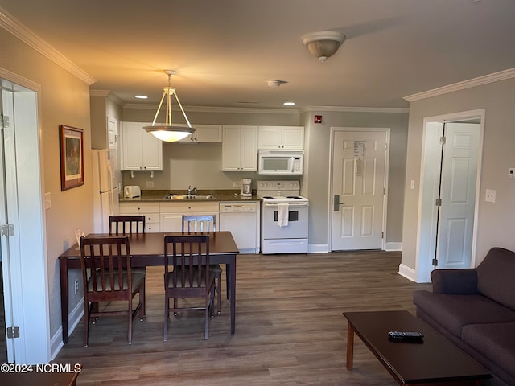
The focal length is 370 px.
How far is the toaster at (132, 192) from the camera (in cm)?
589.5
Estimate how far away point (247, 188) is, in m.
6.445
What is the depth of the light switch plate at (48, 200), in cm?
287.5
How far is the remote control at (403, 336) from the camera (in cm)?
243.6
